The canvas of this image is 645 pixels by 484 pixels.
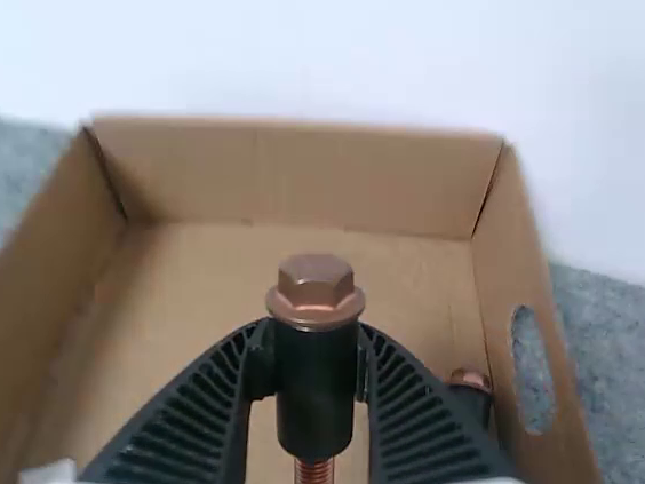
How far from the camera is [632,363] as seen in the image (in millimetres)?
231

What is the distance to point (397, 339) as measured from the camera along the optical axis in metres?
0.235

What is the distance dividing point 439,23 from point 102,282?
0.193 m

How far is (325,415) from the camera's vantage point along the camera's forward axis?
120mm

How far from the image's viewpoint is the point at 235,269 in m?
0.259

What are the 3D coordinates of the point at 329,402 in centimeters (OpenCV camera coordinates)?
(0.2, 3.7, 11.9)

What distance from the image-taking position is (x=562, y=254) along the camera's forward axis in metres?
0.270

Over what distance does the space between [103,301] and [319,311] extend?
17.2 centimetres

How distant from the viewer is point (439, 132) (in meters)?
0.227

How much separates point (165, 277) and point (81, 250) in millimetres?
39

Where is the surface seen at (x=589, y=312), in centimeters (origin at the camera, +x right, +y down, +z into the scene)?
(13.1, 3.5, 24.9)

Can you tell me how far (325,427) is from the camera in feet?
0.397

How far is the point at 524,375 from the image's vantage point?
0.743 feet

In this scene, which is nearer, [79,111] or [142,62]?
[142,62]

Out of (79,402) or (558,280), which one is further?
(558,280)

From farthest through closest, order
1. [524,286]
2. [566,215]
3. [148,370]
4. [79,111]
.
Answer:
[79,111], [566,215], [148,370], [524,286]

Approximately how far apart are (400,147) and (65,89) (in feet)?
0.658

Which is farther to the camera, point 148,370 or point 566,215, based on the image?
point 566,215

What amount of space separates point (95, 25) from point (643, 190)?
272 mm

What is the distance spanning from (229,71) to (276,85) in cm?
2.5

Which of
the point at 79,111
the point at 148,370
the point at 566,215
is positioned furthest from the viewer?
the point at 79,111

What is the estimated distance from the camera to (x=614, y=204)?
0.238m

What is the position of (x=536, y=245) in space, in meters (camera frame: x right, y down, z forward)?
(0.081, 0.001, 0.191)
